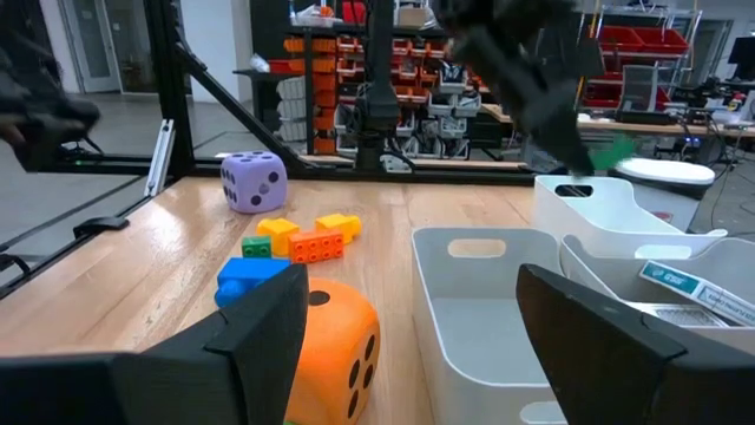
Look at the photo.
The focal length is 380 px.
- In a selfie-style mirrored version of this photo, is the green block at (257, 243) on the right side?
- Yes
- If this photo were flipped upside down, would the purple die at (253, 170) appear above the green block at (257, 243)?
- No
